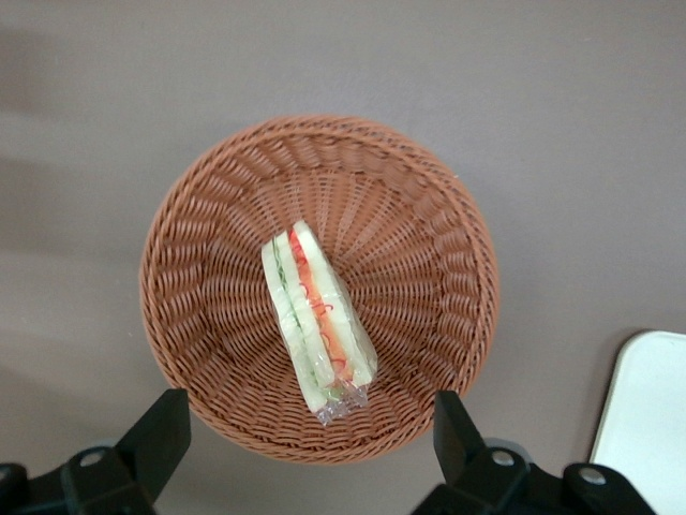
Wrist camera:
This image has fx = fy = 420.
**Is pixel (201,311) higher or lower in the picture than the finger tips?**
higher

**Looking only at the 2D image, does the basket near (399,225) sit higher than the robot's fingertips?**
yes

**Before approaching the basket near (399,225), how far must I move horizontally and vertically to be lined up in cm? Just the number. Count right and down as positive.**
+6.0, -5.0

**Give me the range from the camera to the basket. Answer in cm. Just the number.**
36.7

